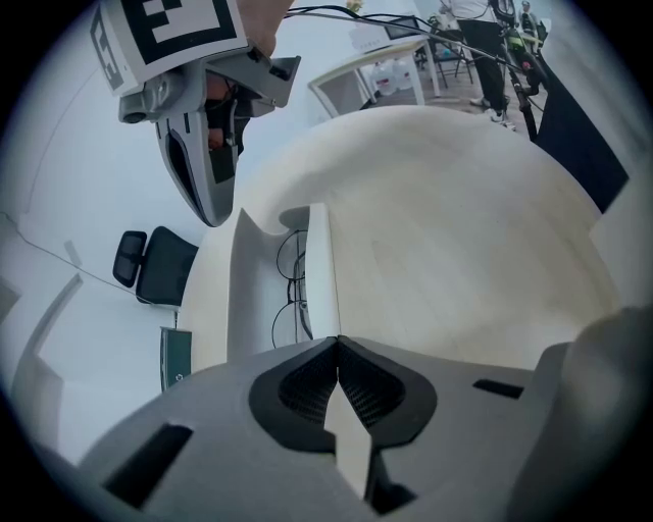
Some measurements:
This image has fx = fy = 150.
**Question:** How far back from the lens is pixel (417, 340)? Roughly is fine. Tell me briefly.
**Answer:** The estimated depth of pixel (417, 340) from the camera is 9 centimetres.

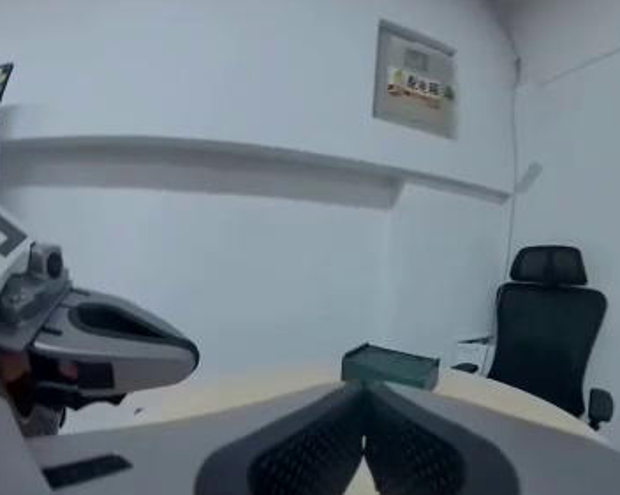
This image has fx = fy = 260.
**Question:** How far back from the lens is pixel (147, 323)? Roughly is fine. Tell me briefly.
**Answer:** The estimated depth of pixel (147, 323) from the camera is 17 centimetres.

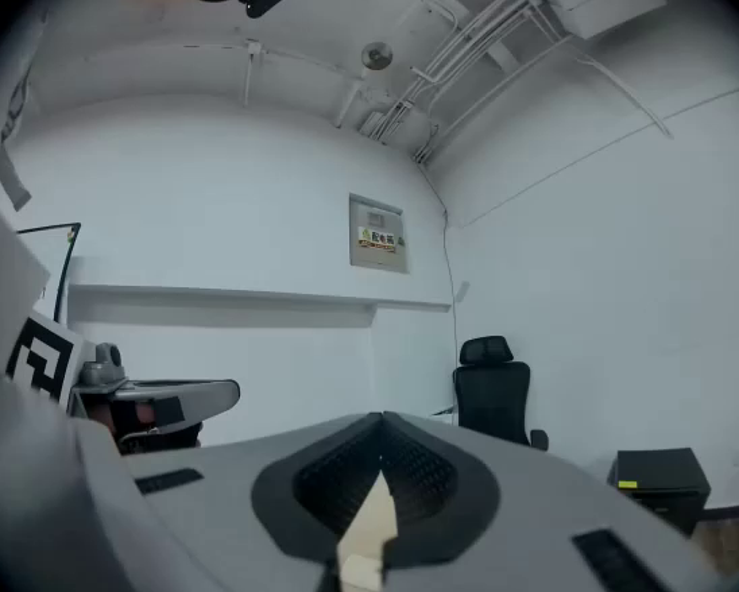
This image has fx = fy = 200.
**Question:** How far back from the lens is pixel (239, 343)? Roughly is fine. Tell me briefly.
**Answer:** The estimated depth of pixel (239, 343) from the camera is 93 centimetres.

